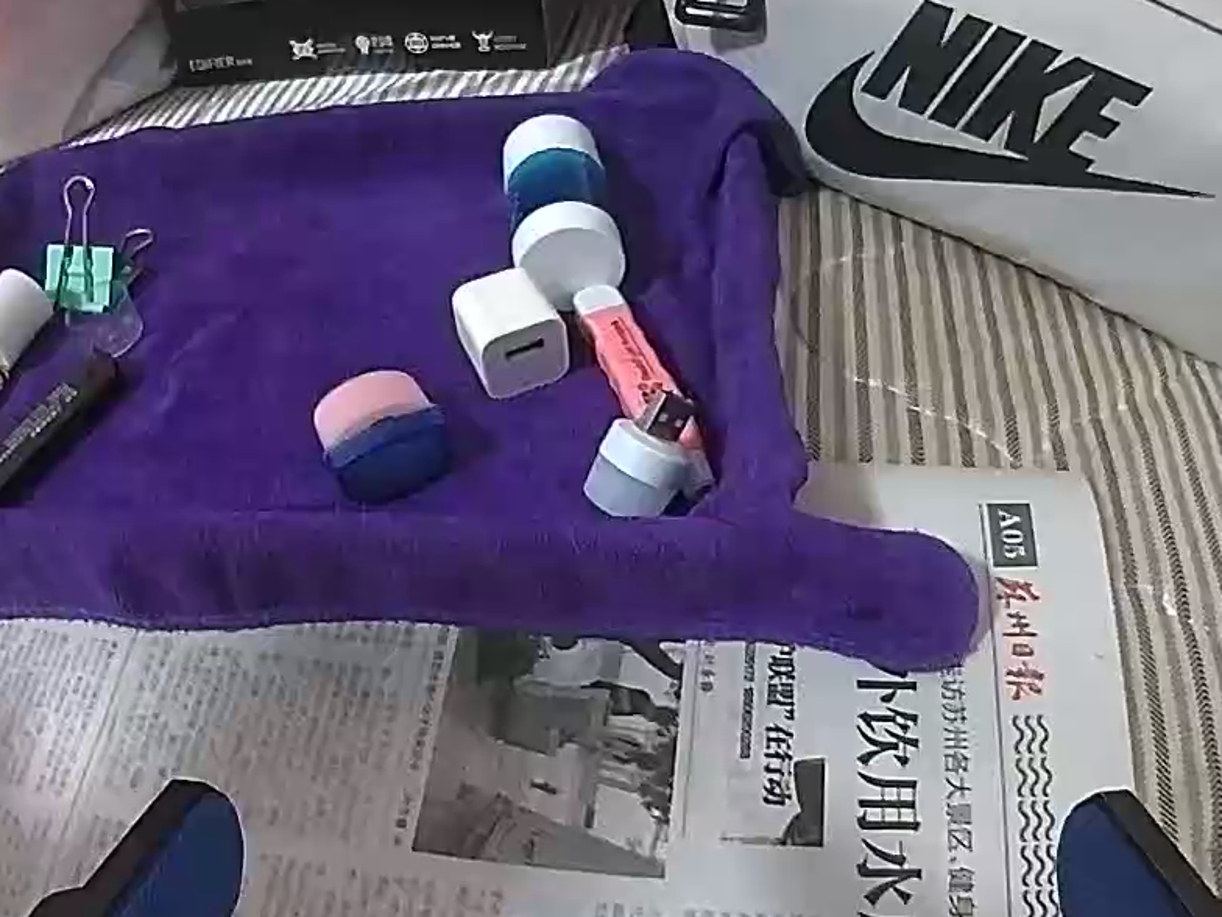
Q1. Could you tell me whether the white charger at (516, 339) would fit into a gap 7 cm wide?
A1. yes

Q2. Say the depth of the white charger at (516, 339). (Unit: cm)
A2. About 27.7 cm from the camera.

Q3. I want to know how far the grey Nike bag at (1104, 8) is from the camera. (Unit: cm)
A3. The depth is 24.8 cm.

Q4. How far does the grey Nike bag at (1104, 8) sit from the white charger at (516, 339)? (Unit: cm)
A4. Around 21.4 cm.

